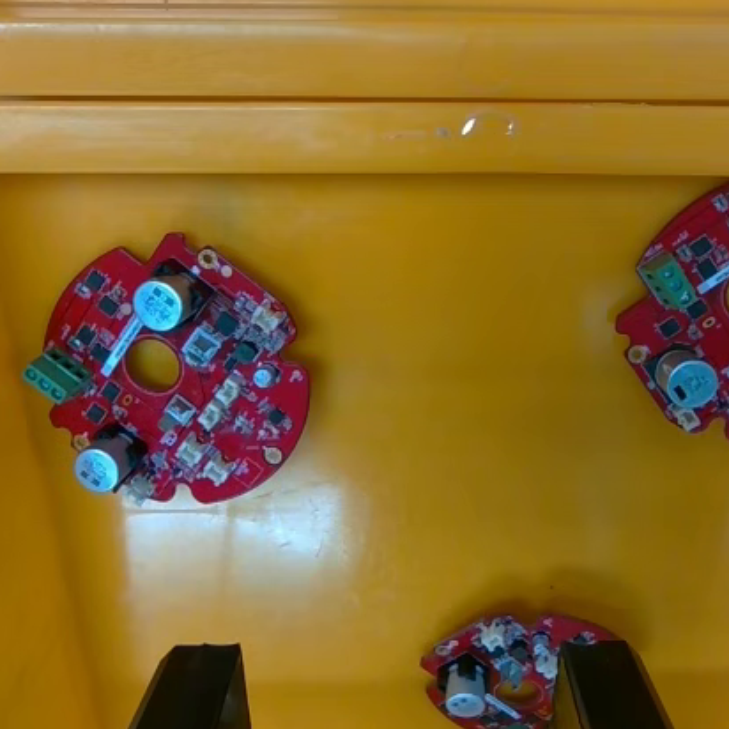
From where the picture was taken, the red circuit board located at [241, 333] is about 22.3 cm away.
